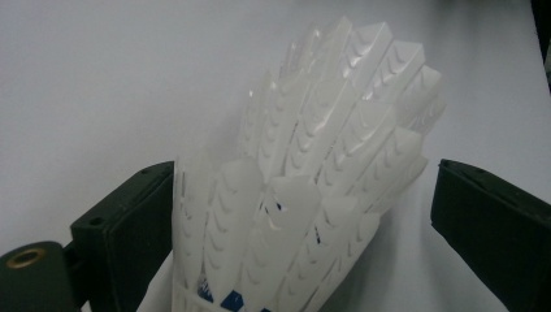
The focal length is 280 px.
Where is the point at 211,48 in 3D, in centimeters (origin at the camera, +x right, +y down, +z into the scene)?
(-4.0, -6.7, 17.8)

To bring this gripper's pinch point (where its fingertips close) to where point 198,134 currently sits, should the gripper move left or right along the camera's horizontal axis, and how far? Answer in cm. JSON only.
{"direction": "left", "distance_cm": 4.9}

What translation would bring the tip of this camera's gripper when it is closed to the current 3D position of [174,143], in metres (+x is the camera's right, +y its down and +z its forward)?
(-0.059, -0.012, 0.024)

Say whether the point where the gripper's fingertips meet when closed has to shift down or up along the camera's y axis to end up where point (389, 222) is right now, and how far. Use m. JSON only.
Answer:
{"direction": "down", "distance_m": 0.022}

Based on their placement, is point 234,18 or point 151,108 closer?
point 151,108

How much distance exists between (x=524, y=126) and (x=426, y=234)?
90 millimetres

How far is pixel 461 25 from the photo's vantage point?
0.20m

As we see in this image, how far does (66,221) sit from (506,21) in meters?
0.29

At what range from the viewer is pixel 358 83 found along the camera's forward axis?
0.247 ft

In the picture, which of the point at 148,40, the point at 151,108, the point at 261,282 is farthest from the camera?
the point at 148,40

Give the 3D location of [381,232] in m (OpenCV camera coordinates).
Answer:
(0.044, 0.031, 0.115)

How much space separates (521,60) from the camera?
6.98 inches

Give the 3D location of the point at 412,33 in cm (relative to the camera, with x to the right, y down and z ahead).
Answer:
(9.4, -8.4, 19.1)

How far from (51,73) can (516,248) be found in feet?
0.72

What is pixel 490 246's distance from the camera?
7.0 centimetres

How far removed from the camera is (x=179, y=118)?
0.14 metres

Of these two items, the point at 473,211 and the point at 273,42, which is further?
the point at 273,42

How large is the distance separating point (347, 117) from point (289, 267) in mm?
36

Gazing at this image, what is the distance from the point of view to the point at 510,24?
20.0 centimetres

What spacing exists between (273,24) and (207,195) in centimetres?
16.6

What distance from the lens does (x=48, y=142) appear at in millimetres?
136

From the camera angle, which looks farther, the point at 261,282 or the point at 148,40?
the point at 148,40

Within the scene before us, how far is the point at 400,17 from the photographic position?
0.20 m

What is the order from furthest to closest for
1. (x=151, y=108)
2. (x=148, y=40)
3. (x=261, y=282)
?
1. (x=148, y=40)
2. (x=151, y=108)
3. (x=261, y=282)

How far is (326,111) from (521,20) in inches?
9.12

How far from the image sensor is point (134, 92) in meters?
0.15

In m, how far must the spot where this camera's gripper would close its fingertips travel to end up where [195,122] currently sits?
0.07
